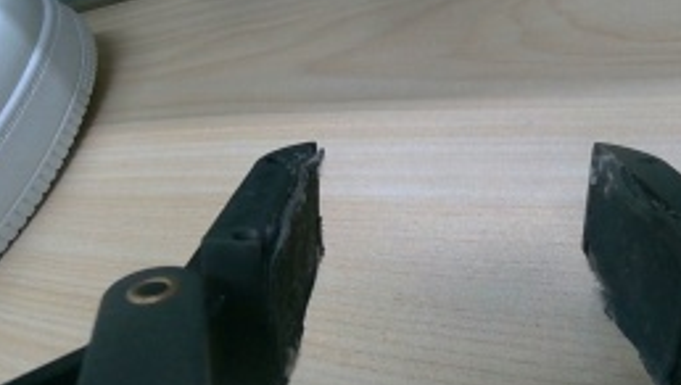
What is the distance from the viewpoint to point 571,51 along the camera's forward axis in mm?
150

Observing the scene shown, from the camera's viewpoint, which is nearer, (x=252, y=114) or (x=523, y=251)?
(x=523, y=251)

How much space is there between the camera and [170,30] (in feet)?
0.92

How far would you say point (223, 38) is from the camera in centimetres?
25.1

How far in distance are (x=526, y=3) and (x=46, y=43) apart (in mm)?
203

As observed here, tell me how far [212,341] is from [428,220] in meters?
0.09

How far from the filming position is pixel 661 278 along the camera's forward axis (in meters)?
0.07

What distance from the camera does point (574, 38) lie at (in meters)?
0.15

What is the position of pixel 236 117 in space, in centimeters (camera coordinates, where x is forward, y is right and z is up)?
(21.1, -3.7, 2.7)

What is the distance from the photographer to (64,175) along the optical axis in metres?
0.25

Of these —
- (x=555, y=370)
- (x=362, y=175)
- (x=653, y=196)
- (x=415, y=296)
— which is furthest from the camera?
(x=362, y=175)

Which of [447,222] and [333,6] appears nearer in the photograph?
[447,222]

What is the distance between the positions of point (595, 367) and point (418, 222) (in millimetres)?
55

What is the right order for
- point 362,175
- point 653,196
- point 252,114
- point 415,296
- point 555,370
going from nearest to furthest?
1. point 653,196
2. point 555,370
3. point 415,296
4. point 362,175
5. point 252,114

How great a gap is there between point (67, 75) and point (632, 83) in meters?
0.23

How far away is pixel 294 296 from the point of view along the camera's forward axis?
0.282 feet

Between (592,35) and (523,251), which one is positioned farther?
(592,35)

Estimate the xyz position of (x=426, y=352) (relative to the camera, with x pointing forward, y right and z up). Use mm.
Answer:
(126, 19, -35)

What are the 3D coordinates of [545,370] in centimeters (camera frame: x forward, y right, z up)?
(11.1, 4.0, -3.5)

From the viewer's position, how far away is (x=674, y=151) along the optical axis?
0.12 meters

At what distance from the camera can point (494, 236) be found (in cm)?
13.3

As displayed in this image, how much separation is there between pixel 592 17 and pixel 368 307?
0.332ft

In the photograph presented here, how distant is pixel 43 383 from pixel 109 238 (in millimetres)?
147
